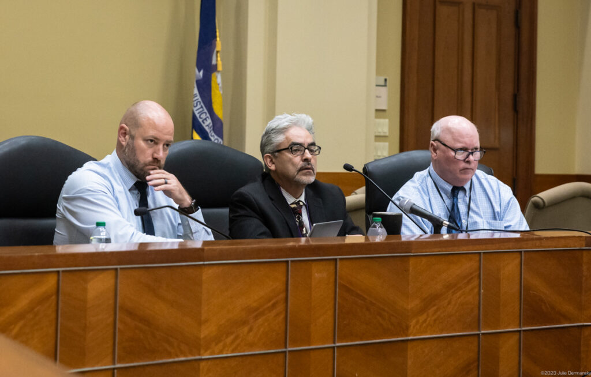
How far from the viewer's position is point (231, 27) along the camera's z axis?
862 cm

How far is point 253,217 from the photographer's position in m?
4.71

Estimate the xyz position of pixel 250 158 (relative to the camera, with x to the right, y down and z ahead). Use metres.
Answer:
(-0.20, -0.14, 5.70)

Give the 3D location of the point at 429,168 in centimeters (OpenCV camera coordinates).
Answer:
(59, -9, 565)

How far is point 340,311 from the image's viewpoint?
2885 millimetres

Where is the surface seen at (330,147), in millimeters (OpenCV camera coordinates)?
(234, -276, 8539)

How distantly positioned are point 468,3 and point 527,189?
5.48 ft

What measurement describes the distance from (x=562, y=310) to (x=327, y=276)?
2.74ft

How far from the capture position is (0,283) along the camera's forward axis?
221 cm

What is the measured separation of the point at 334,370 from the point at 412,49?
7172 millimetres

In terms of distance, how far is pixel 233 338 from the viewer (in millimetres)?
2646

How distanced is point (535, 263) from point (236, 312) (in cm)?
102

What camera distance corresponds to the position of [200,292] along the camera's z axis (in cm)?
258

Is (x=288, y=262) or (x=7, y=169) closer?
(x=288, y=262)

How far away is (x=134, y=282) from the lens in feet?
8.09

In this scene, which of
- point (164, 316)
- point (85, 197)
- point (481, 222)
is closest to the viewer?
point (164, 316)

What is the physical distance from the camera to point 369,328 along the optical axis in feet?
9.69

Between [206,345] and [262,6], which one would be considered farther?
[262,6]

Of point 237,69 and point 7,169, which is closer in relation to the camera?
point 7,169

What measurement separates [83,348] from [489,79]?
833 cm

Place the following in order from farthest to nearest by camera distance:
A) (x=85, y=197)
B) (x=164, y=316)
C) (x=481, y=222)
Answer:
(x=481, y=222) → (x=85, y=197) → (x=164, y=316)

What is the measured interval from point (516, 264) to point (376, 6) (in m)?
5.75

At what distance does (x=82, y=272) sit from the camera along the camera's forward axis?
2.37 m
